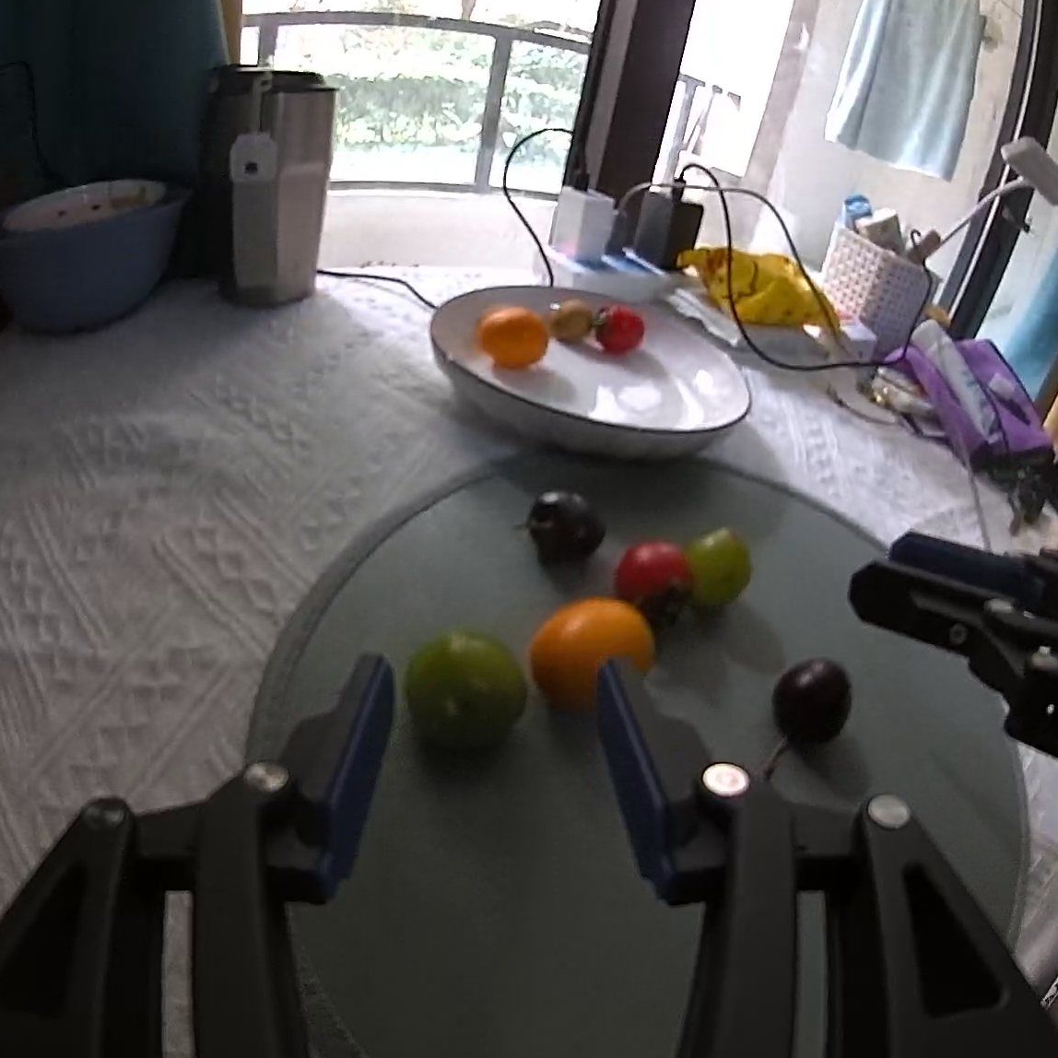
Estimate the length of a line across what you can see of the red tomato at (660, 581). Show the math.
True size ≈ 2.7 cm
Endpoints: (625, 552), (686, 603)
Size in the image = √((686 - 625)² + (603 - 552)²) = 80 px
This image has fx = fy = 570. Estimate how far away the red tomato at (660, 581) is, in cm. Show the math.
Distance = focal length × true size / size in the image = 570 × 2.7 / 80 = 19.2 cm
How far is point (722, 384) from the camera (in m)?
0.296
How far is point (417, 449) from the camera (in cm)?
24.9
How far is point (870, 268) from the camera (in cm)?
39.4
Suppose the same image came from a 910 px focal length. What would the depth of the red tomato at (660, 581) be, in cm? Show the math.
Distance = focal length × true size / size in the image = 910 × 2.7 / 80 = 30.7 cm
